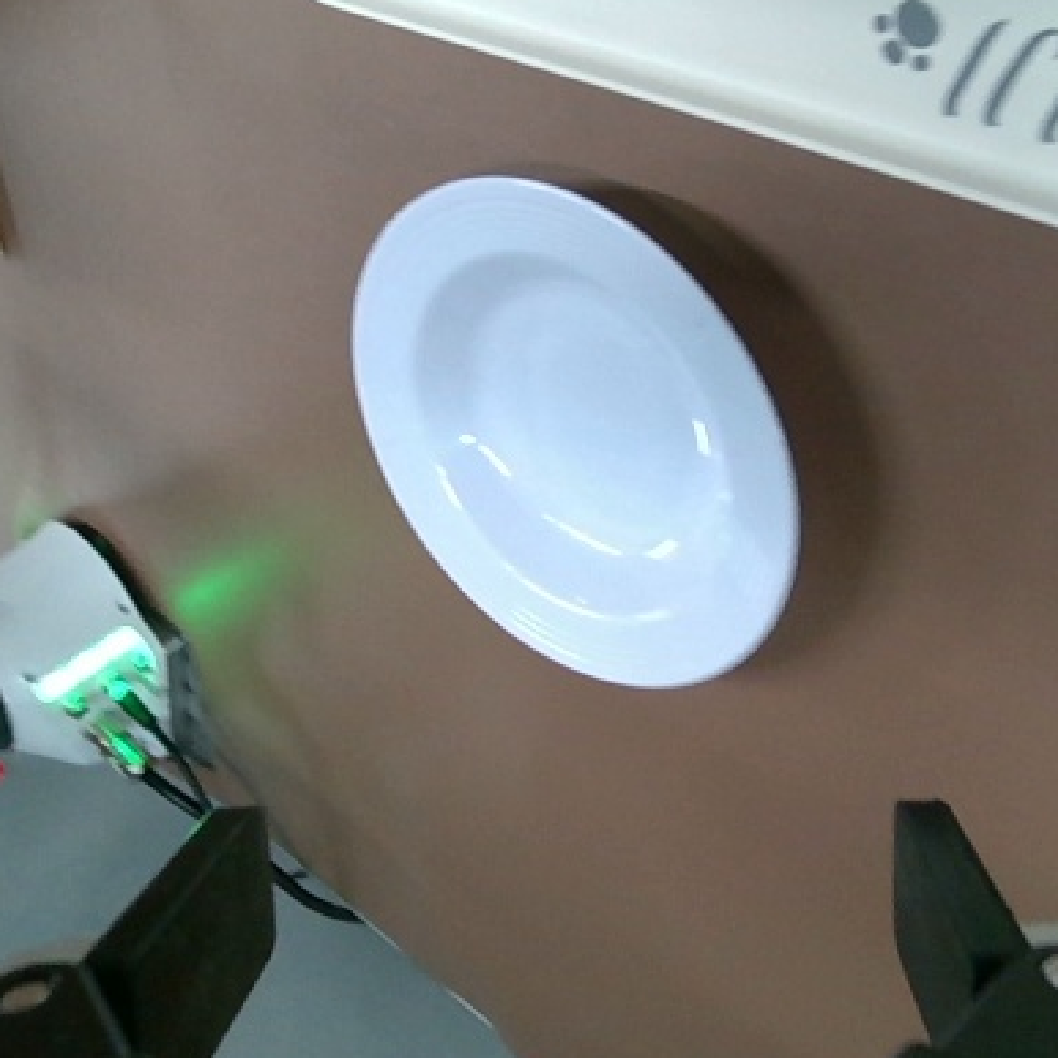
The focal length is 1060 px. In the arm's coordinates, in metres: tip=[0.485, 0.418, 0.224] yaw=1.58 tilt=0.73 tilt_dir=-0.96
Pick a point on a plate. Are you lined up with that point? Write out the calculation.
Plate: pixel (578, 433)
Where the gripper would land if it went straight down: (1043, 339)
Offset right in the picture ~ -0.177 m
Offset up in the picture ~ -0.083 m
Picture right, in the arm's axes = (cos(yaw), sin(yaw)) = (cos(1.58), sin(1.58)) = (-0.009, 1.000)
Picture up, in the arm's axes = (-sin(yaw), cos(yaw)) = (-1.000, -0.009)
Move = offset right * picture right + offset up * picture up = -0.177 * (-0.009, 1.000) + (-0.083) * (-1.000, -0.009) = (0.085, -0.176) m
Target = tip + move = (0.485, 0.418) + (0.085, -0.176) = (0.570, 0.242) m
Length of the move = sqrt(0.085**2 + (-0.176)**2) = 0.195 m
Lined up (within 0.02 m)? 0.195 >= 0.02, so no
